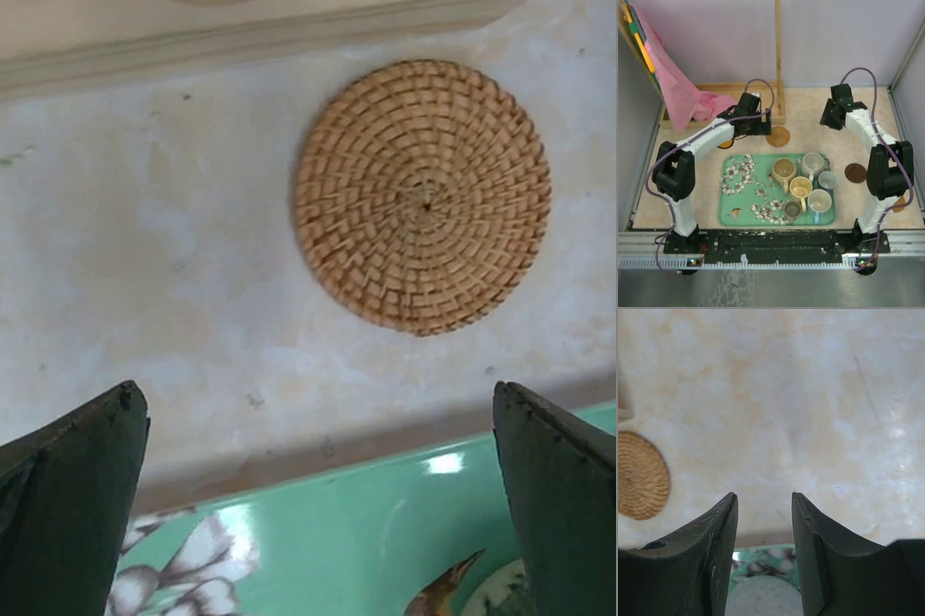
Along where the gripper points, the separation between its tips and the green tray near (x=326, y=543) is 0.4 inches.
